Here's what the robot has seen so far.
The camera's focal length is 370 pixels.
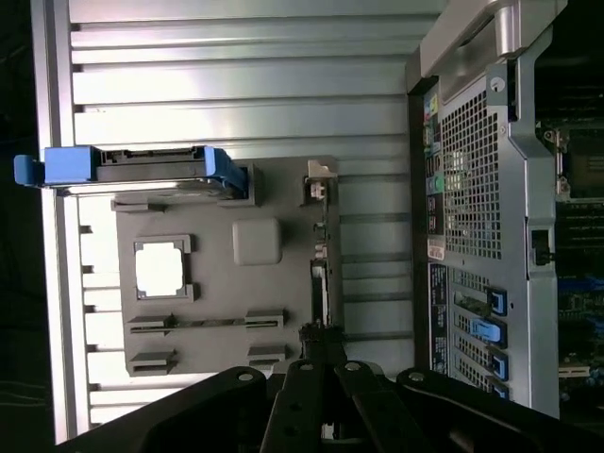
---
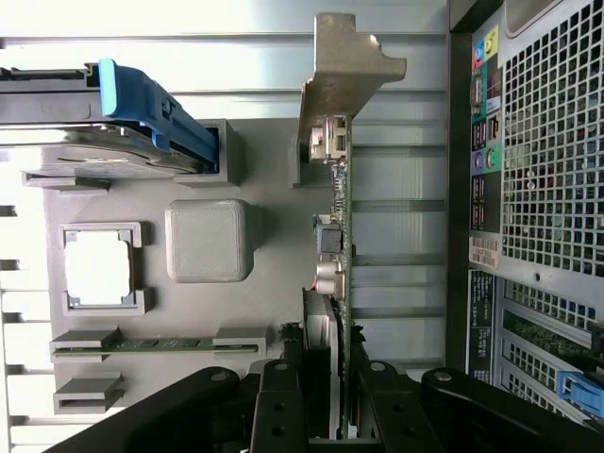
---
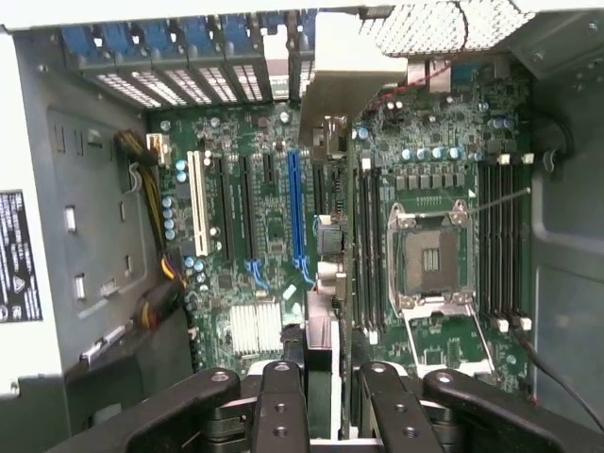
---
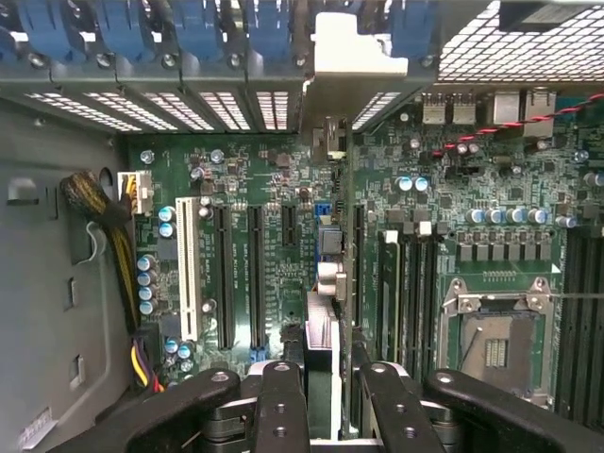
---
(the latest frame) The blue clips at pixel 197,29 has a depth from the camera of 10.1 centimetres.
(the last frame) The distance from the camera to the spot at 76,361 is 17.6 centimetres.
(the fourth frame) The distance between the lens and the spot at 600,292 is 23.9 centimetres.
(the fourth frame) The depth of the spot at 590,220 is 23.5 centimetres.
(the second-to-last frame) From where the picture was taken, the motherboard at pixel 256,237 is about 32.0 centimetres away.
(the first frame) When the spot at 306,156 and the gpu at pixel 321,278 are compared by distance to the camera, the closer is the gpu at pixel 321,278.
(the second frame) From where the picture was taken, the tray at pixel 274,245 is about 26.6 centimetres away.
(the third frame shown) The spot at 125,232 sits 26.6 centimetres from the camera.
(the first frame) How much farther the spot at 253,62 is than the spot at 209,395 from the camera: 27.3 centimetres.
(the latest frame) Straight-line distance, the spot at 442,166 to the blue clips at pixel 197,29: 17.3 centimetres.
